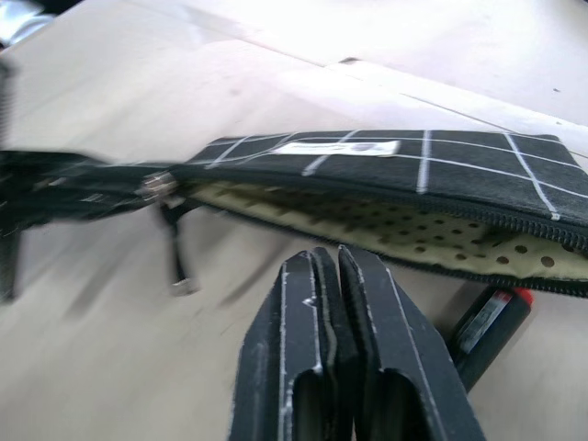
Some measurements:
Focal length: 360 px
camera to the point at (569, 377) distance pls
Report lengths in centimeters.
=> 12.9 cm.
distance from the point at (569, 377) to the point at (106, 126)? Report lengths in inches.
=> 12.9 in.
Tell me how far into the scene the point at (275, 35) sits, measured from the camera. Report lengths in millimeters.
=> 311 mm.
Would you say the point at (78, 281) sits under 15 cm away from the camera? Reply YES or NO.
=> NO.
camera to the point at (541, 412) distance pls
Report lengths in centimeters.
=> 12.6 cm.
